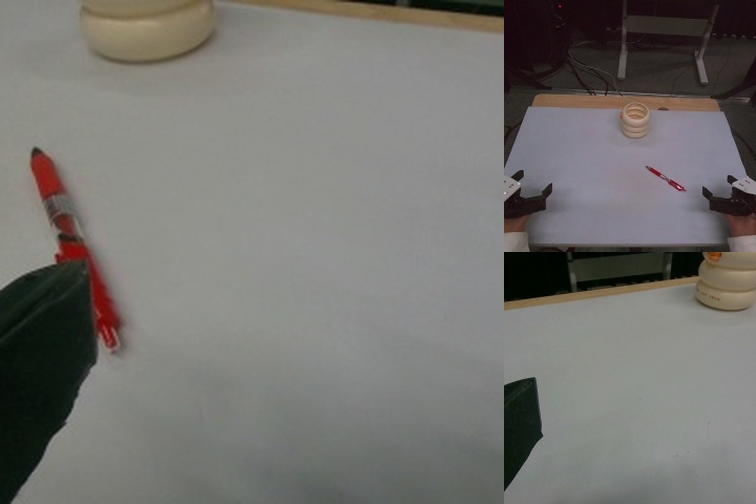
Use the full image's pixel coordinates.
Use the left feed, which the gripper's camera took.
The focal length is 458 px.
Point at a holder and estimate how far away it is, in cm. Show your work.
Position in the image: (147, 24)
Edges: (83, 31), (213, 31)
Size in the image = 213 - 83 = 130 px
True size ≈ 9.4 cm
Distance from the camera = focal length * true size / size in the image = 458 * 9.4 / 130 = 33.1 cm
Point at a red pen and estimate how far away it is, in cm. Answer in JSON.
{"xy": [72, 238], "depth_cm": 19.4}
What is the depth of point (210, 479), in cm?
13.3
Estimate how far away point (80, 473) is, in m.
0.136
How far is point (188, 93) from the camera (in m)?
0.299
